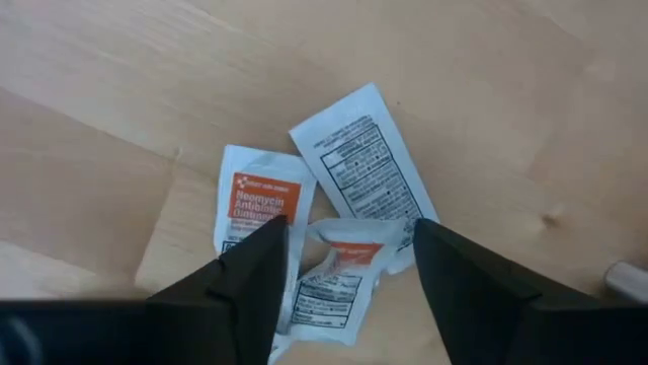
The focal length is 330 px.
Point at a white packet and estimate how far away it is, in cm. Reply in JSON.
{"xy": [347, 140], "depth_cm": 10.9}
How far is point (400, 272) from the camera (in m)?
0.123
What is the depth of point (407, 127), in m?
0.113
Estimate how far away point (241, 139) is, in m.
0.106
